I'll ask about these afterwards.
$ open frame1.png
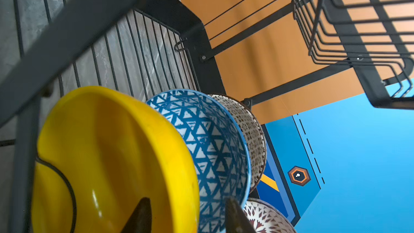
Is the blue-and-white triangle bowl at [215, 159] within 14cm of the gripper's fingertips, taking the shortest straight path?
Yes
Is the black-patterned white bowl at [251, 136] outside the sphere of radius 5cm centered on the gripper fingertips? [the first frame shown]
Yes
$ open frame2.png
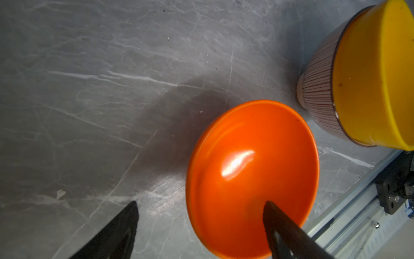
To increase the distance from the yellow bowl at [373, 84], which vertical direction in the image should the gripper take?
Down
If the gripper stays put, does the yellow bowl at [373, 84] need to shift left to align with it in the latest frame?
Yes
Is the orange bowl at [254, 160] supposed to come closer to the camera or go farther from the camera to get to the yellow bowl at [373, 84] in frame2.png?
Closer
